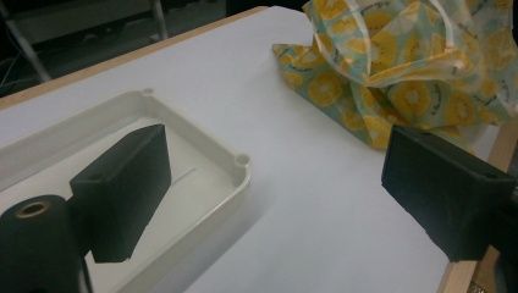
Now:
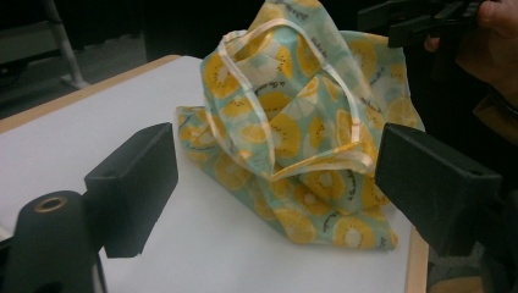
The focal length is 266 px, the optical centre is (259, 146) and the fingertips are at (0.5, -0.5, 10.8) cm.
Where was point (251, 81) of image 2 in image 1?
[358, 2]
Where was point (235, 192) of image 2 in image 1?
[325, 108]
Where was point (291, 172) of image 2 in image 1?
[385, 80]
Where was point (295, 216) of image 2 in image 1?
[380, 124]
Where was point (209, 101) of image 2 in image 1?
[316, 24]
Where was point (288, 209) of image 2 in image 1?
[375, 117]
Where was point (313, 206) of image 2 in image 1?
[395, 122]
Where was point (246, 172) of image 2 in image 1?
[338, 89]
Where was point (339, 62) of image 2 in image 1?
out of view
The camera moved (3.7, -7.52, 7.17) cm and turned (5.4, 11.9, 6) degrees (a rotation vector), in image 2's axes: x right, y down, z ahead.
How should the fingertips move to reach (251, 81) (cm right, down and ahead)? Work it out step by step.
Match in image 1: (358, 2)
Lens distortion: small
With the camera's turn undone = (358, 2) rotated by (-5.4, -11.9, -6) degrees = (283, 33)
Shift in y = 33 - 81 = -48 px
Pixels from centre = 33 - 146 = -113 px
Depth = (focal length * move down - pixels from centre * move ahead) / shift = (266 * (-7.52) - (-113) * 7.17) / (-48) = (-2000.32 - (-810.21)) / (-48) = -1190.11 / (-48) = 24.8 cm
Right of the camera = (x - centre x) * depth / focal length = (251 - 259) * 24.8 / 266 = -0.7 cm
Down from the camera = (y - centre y) * depth / focal length = (81 - 146) * 24.8 / 266 = -6.1 cm
Offset = (right, down, depth) - fingertips = (-0.7, -6.1, 24.8) - (0.5, -0.5, 10.8) = (-1.2, -5.6, 14.0) cm
Between the fingers? no
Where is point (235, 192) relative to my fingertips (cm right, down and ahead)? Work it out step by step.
Match in image 1: (325, 108)
Lens distortion: small
With the camera's turn undone = (325, 108) rotated by (-5.4, -11.9, -6) degrees = (265, 130)
Shift in y = 130 - 192 = -62 px
Pixels from centre = 130 - 146 = -16 px
Depth = (focal length * move down - pixels from centre * move ahead) / shift = (266 * (-7.52) - (-16) * 7.17) / (-62) = (-2000.32 - (-114.72)) / (-62) = -1885.6 / (-62) = 30.4 cm
Right of the camera = (x - centre x) * depth / focal length = (235 - 259) * 30.4 / 266 = -2.7 cm
Down from the camera = (y - centre y) * depth / focal length = (192 - 146) * 30.4 / 266 = 5.3 cm
Offset = (right, down, depth) - fingertips = (-2.7, 5.3, 30.4) - (0.5, -0.5, 10.8) = (-3.2, 5.8, 19.6) cm
Between the fingers? no
